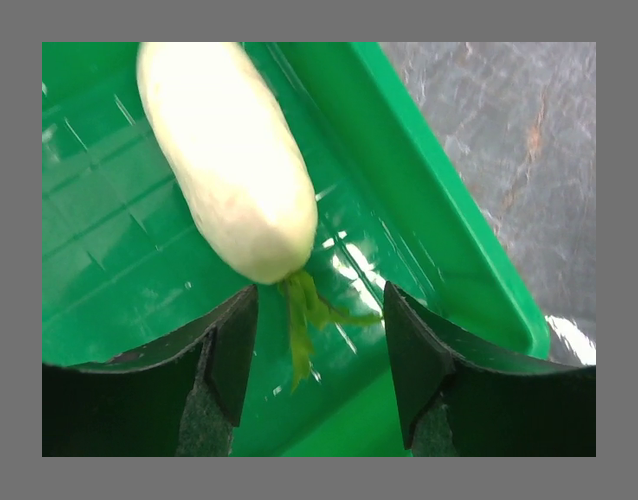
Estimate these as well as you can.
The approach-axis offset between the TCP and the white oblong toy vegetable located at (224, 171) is 3.3 cm.
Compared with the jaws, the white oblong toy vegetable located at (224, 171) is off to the left.
